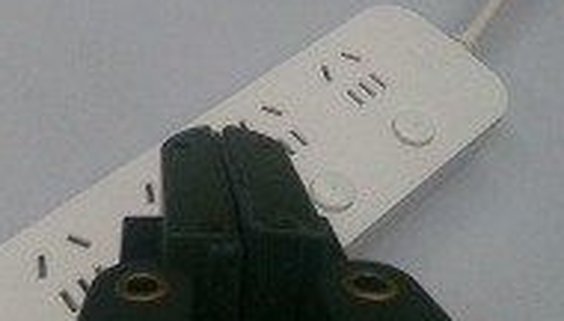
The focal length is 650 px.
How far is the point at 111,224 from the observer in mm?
198

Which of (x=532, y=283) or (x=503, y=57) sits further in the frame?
(x=503, y=57)

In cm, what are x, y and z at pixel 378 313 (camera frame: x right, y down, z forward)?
(0.9, 1.5, 6.7)

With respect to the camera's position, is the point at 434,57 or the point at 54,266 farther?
the point at 434,57

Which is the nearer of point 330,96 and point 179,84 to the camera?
point 330,96

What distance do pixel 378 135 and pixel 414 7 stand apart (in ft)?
0.351

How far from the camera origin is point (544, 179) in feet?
0.926

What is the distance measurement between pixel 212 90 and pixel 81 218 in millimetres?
96

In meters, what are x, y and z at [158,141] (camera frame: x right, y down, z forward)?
(-0.050, -0.008, 0.255)

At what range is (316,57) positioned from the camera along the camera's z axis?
0.823ft

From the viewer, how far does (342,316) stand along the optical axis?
66mm

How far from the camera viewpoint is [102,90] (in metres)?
0.262

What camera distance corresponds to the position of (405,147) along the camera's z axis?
0.780ft

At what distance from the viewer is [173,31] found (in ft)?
0.938

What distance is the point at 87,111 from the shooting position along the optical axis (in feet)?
0.838

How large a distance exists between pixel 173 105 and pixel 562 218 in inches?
6.16

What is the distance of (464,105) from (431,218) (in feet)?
0.145

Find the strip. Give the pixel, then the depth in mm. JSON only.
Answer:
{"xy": [384, 147], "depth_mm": 236}
